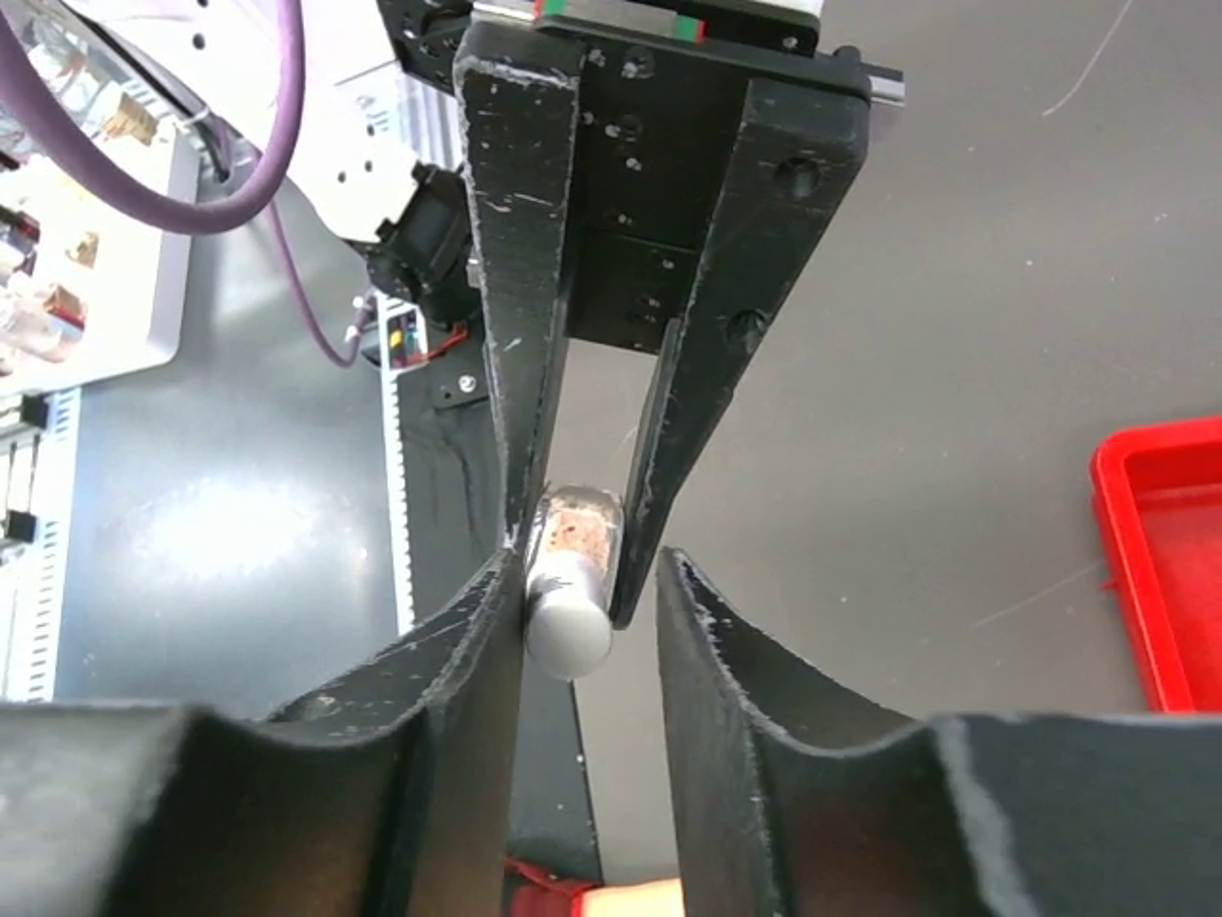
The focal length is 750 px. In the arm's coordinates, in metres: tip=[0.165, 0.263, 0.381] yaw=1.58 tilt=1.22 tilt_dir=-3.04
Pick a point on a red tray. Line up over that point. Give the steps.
Red tray: pixel (1156, 476)
Going straight down, the gripper lands at: (592, 566)
Offset right in the image ≈ 0.245 m
Offset up in the image ≈ 0.106 m
Image right, in the arm's axes = (cos(yaw), sin(yaw)) = (cos(1.58), sin(1.58)) = (-0.009, 1.000)
Image up, in the arm's axes = (-sin(yaw), cos(yaw)) = (-1.000, -0.009)
Move = offset right · image right + offset up · image up = 0.245 · (-0.009, 1.000) + 0.106 · (-1.000, -0.009) = (-0.108, 0.244) m
Goal = tip + move = (0.165, 0.263) + (-0.108, 0.244) = (0.057, 0.507) m
Distance to move = √((-0.108)² + 0.244²) = 0.267 m
Already lined up (within 0.02 m)? 0.267 ≥ 0.02, so no
